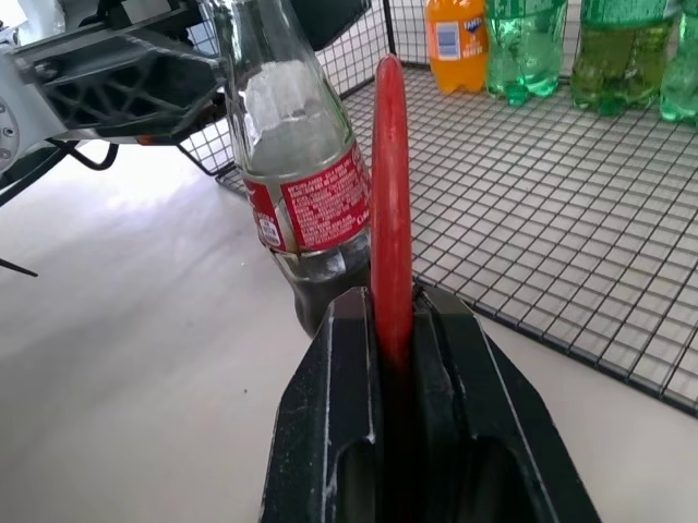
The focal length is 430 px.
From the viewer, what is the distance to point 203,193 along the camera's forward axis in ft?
1.35

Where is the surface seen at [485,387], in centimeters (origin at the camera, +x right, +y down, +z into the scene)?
(2.0, 1.8, 6.2)

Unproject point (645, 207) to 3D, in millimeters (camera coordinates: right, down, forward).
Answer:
(185, -33, 262)

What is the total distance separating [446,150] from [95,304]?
30.2 cm

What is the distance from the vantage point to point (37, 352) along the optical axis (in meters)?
0.30

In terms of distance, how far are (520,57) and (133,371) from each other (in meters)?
0.38

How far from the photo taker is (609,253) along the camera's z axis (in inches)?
9.54

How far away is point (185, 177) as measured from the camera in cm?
45.1

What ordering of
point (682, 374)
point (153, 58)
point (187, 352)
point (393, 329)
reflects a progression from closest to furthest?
point (393, 329), point (153, 58), point (682, 374), point (187, 352)

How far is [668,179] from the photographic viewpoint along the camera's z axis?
0.904ft

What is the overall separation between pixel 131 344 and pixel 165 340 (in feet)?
0.08

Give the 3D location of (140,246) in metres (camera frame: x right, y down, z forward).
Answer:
(-0.176, -0.012, 0.371)

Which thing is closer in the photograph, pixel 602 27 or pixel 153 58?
pixel 153 58

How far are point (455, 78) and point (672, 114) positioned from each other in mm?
178

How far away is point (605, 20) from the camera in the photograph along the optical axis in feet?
0.98

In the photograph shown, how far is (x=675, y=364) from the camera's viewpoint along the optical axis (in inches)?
7.45

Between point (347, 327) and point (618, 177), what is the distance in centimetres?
29.5

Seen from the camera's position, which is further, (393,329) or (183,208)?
(183,208)

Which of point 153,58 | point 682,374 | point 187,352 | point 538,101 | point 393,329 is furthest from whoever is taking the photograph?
point 538,101

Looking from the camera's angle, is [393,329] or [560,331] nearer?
[393,329]

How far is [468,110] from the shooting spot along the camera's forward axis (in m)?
0.40

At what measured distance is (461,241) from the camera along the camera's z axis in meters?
0.28
